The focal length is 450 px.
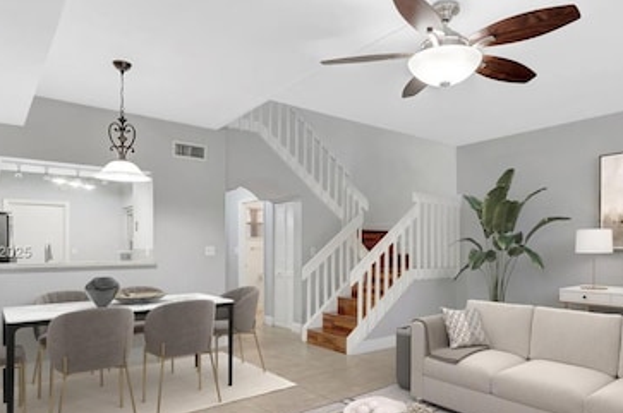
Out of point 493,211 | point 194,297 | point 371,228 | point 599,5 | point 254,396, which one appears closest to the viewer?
point 599,5

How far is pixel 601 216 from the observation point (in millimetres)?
4666

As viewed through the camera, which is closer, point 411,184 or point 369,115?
point 369,115

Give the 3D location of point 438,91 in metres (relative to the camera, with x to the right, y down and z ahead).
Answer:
(1.26, -1.10, 4.45)

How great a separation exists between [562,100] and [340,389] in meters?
3.56

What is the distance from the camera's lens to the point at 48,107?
15.2 ft

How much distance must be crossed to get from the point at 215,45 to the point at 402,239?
3.20 meters

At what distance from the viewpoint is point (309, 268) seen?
604 cm

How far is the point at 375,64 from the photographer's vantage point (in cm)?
384

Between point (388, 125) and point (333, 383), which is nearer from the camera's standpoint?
point (333, 383)

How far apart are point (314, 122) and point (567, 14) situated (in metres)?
4.85

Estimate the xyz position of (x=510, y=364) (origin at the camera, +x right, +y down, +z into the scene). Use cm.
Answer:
(136, 108, 285)

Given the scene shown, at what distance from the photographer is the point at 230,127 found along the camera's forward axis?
6210 millimetres

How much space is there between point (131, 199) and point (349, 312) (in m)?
2.80

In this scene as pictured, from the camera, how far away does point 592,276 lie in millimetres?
4699

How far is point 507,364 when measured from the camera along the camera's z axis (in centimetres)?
285

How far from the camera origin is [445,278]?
5.79m

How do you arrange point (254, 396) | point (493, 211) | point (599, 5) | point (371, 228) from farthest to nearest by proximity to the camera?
point (371, 228) → point (493, 211) → point (254, 396) → point (599, 5)

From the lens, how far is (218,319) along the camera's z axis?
4.33m

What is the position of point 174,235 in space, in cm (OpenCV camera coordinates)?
(-146, 35, 514)

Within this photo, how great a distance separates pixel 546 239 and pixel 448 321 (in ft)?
8.79

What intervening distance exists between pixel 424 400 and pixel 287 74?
2.77 m

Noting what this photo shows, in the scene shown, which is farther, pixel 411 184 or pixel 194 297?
pixel 411 184
